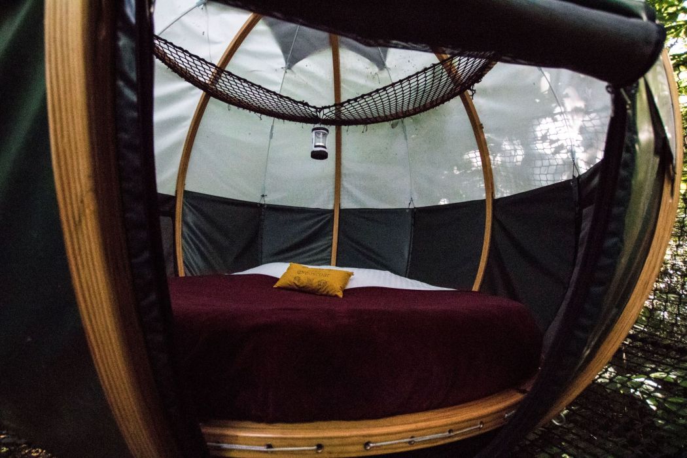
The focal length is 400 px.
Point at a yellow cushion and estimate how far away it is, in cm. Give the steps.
Pixel: (315, 280)
Edges: (279, 278), (347, 282)
Size in the image = √((347 − 279)² + (282 − 278)²) = 68 px
Physical size ≈ 43.7 cm
Distance = focal length × physical size / size in the image = 400 × 43.7 / 68 = 257.1 cm
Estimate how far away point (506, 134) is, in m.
2.883
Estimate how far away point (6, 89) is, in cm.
95.0
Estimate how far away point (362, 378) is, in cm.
140.4
